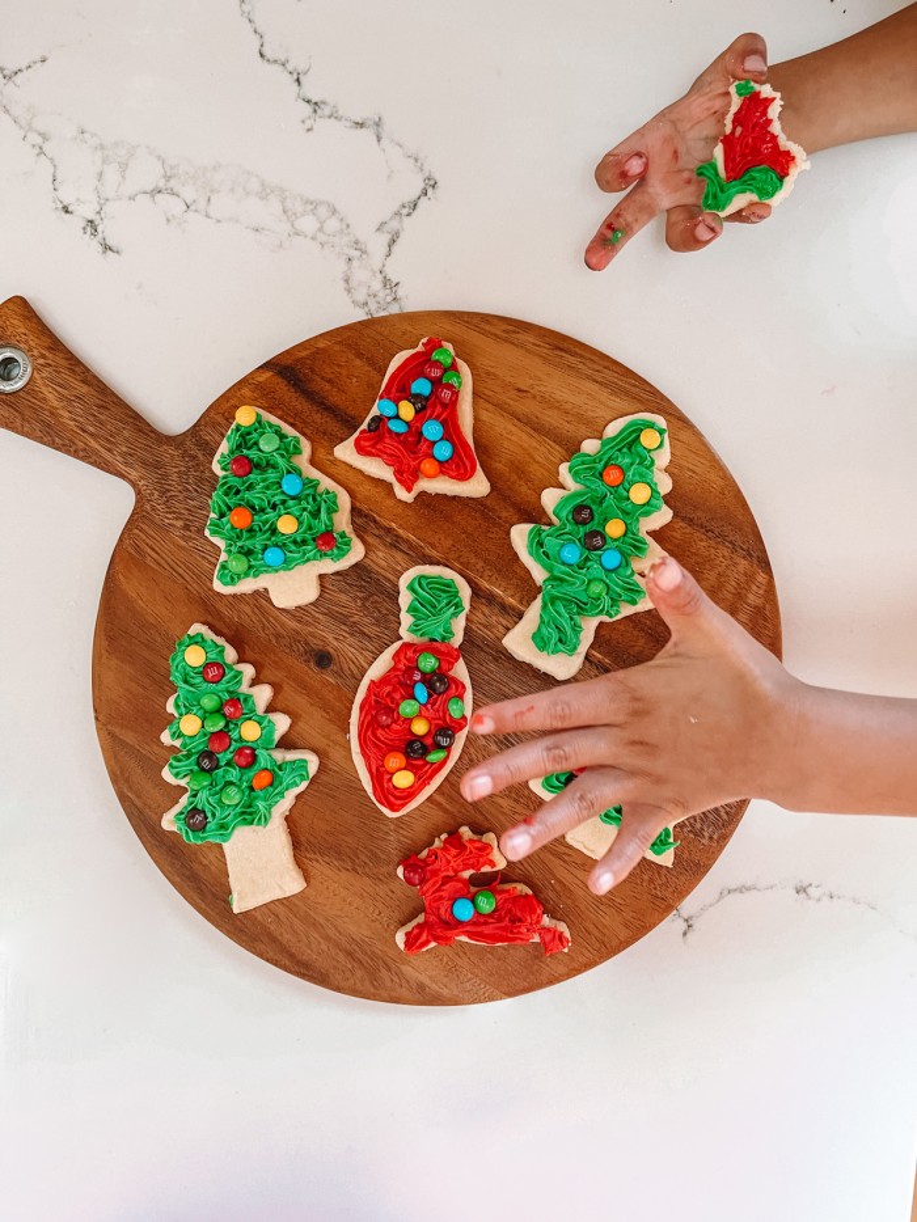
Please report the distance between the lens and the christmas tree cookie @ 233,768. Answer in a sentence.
The camera is 579 millimeters from the christmas tree cookie @ 233,768.

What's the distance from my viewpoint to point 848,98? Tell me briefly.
578 millimeters, roughly.

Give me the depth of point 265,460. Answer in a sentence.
It's 573 millimeters away.

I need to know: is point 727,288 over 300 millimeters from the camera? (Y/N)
Y

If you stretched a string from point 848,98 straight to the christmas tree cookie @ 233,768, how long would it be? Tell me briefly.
Estimated: 380 millimeters.

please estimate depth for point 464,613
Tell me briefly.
579 millimeters from the camera.

